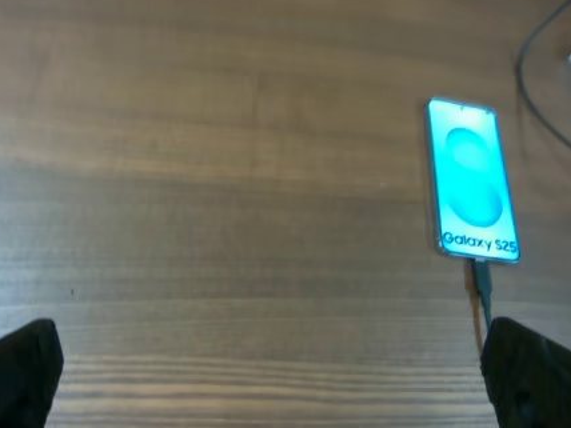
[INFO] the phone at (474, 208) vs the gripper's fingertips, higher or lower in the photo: higher
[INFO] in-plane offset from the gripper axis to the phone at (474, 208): 16.4 centimeters right, 9.8 centimeters down
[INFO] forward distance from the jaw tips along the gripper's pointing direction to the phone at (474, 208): 24.0 centimeters
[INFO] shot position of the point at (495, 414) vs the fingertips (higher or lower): lower
